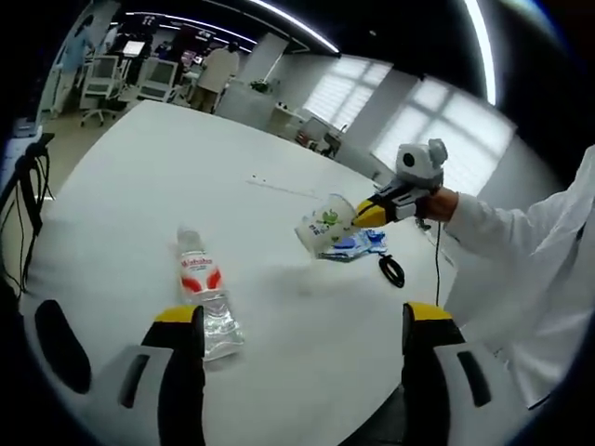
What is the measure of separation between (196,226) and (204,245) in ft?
0.137

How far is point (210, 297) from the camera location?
17.1 centimetres

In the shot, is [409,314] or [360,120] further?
[360,120]

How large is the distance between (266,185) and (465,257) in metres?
2.397

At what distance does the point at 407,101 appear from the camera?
233.7cm

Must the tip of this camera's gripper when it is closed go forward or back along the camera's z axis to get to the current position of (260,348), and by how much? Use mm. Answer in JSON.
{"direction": "forward", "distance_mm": 78}

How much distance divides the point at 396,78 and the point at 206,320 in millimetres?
3832

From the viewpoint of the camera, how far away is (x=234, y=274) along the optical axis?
271 millimetres

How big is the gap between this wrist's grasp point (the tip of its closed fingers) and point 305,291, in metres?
0.209

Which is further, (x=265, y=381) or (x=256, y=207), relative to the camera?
(x=256, y=207)

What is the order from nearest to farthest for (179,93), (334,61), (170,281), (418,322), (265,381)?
(418,322) → (265,381) → (170,281) → (179,93) → (334,61)

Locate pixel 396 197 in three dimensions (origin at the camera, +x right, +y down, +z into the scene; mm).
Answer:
(150, -38, 291)

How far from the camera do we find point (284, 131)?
2.994 meters

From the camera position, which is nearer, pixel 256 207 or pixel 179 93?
pixel 256 207

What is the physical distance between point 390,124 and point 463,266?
229.1 cm

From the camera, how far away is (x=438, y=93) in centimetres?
193.7

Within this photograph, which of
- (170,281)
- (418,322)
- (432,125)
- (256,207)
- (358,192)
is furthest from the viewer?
(432,125)

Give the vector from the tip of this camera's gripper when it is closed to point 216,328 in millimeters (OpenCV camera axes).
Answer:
(-90, 64, 46)

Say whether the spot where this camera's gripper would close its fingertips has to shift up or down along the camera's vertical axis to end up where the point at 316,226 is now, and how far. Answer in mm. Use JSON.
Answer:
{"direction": "up", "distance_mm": 43}

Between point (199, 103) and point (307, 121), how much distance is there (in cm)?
192.2

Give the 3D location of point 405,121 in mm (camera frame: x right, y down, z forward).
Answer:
(1545, -1507, 2390)

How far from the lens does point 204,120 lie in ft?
2.233

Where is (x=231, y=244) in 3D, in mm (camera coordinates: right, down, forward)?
(-121, 40, 309)

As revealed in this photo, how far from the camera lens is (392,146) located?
255.8 centimetres

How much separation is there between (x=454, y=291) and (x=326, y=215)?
97.12 inches

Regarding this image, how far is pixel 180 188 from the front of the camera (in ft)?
1.094

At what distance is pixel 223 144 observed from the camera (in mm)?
597
